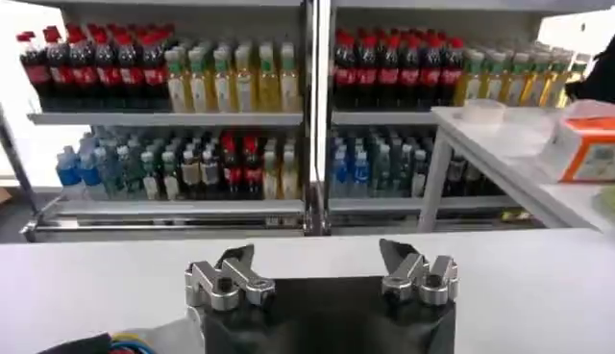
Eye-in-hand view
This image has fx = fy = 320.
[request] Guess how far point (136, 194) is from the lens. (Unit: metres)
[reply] ~1.167 metres
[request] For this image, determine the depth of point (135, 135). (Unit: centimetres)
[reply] ~122.4 centimetres
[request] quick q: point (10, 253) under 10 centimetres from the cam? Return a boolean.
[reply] false
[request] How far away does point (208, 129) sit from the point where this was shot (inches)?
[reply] ~51.1 inches
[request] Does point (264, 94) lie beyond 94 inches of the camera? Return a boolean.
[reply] false
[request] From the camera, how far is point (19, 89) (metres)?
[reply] ~1.323 metres
